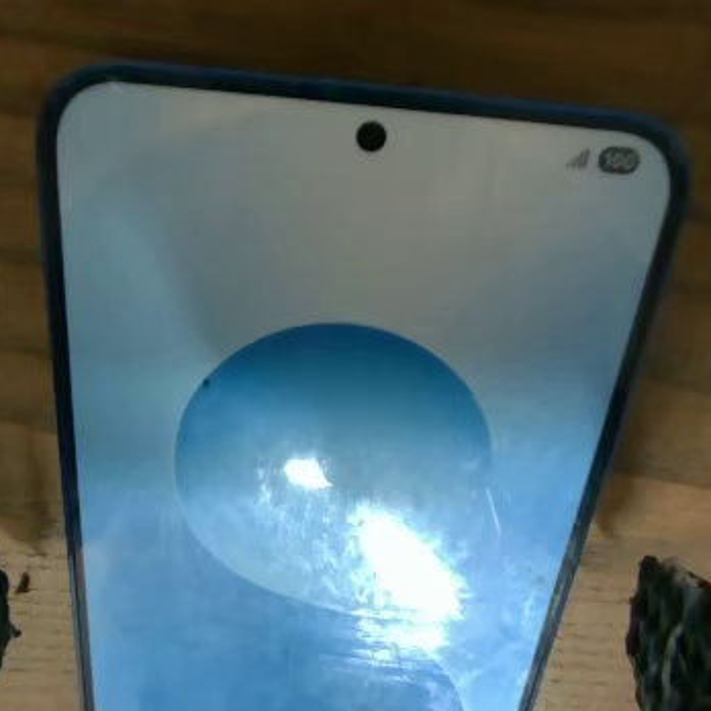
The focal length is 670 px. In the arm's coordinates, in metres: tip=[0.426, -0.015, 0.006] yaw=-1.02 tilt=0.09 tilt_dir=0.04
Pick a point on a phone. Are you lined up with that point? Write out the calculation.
Phone: pixel (356, 262)
Where the gripper would land: (316, 581)
Gap right in the image: about 0.005 m
Gap up in the image: about 0.048 m
Image right, in the arm's axes = (cos(yaw), sin(yaw)) = (cos(-1.02), sin(-1.02)) = (0.523, -0.852)
Image up, in the arm's axes = (-sin(yaw), cos(yaw)) = (0.852, 0.523)
Move = gap right * image right + gap up * image up = 0.005 * (0.523, -0.852) + 0.048 * (0.852, 0.523) = (0.044, 0.021) m
Goal = tip + move = (0.426, -0.015) + (0.044, 0.021) = (0.470, 0.006) m
Distance to move = sqrt(0.044^2 + 0.021^2) = 0.049 m
Lined up (within 0.02 m)? 0.049 >= 0.02, so no
